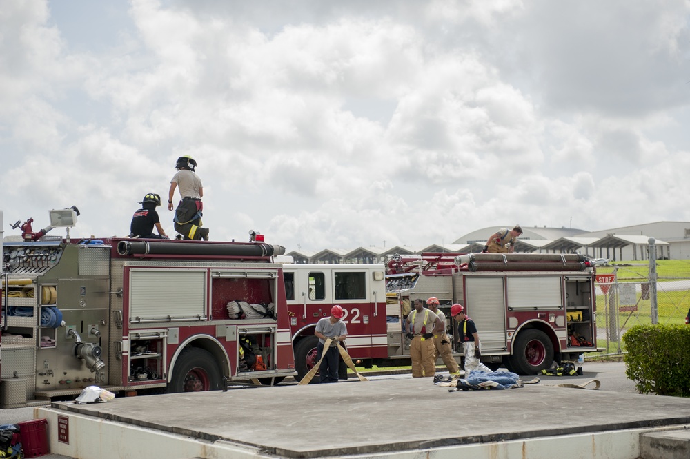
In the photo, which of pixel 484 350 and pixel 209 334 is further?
pixel 484 350

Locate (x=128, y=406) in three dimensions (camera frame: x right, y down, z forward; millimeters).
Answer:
(-2443, 1995, 9203)

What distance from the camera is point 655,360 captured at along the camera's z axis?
40.8 ft

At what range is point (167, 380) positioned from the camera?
11.9 m

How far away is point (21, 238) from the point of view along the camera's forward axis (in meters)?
11.8

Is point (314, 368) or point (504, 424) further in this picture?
point (314, 368)

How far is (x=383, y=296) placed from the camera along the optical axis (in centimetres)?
1694

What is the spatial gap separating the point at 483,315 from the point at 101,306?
30.6ft

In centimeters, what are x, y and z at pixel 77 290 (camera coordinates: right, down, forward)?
(-370, 84, 1127)

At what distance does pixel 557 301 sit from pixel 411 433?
43.0 ft

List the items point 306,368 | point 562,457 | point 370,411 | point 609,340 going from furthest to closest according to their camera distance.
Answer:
point 609,340 > point 306,368 > point 370,411 > point 562,457

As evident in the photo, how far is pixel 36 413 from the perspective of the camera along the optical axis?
939 cm

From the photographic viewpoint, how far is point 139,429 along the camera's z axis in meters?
7.64

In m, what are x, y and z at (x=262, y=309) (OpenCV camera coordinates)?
(-1.36, 1.32, 13.41)

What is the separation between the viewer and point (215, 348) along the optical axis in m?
12.7

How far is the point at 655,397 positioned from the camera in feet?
32.1

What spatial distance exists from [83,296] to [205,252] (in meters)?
2.10

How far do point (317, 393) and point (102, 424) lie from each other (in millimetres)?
3210

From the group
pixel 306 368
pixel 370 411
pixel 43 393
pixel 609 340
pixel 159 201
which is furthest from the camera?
pixel 609 340

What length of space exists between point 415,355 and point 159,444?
346 inches

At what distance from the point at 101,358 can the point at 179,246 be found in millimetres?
2042

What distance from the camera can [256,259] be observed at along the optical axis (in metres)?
13.5

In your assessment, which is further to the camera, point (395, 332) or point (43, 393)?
point (395, 332)
